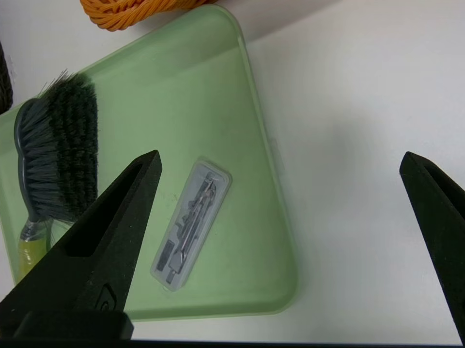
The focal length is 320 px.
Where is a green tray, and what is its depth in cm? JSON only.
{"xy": [178, 100], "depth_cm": 29.5}
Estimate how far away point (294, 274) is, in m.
0.260
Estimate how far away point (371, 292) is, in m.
0.239
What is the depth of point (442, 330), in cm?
22.1
